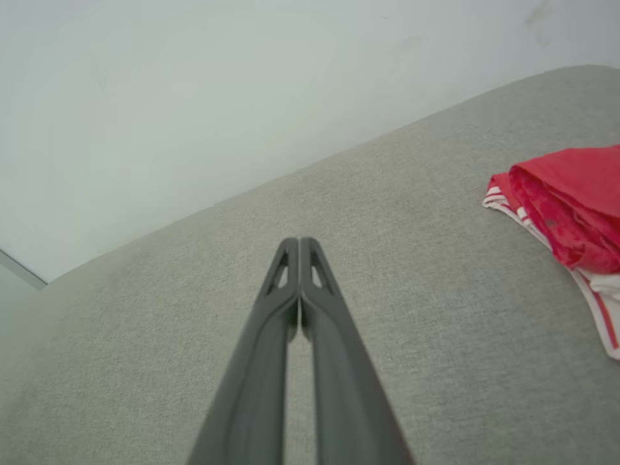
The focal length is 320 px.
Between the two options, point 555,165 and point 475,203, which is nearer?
point 555,165

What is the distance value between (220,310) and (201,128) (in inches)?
18.46

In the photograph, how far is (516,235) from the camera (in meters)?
0.241

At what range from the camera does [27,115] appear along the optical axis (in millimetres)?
632

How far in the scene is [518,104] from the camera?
0.377 meters

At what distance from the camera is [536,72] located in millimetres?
576

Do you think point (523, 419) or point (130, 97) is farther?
point (130, 97)

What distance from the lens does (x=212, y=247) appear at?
409mm

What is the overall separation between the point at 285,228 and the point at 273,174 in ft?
1.203

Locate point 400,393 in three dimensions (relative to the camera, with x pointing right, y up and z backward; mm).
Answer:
(56, -100, -198)

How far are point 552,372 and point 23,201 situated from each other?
1081 mm

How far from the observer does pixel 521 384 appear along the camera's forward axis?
178 millimetres

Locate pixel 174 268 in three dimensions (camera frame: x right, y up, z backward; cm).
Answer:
(-18.1, -4.8, -41.1)

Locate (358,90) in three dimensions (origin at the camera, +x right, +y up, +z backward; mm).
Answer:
(90, 270, -598)

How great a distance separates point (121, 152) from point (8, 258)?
0.616m

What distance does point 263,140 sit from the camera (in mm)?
660

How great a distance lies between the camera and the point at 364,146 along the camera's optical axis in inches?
18.34

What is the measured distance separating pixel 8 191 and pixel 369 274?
0.972 metres

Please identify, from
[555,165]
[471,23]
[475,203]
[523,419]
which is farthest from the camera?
[471,23]

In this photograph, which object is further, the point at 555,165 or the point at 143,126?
the point at 143,126

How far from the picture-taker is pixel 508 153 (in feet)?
1.021

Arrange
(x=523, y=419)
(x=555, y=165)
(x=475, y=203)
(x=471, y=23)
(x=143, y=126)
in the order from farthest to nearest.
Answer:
1. (x=143, y=126)
2. (x=471, y=23)
3. (x=475, y=203)
4. (x=555, y=165)
5. (x=523, y=419)

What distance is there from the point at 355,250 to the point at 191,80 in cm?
50.4
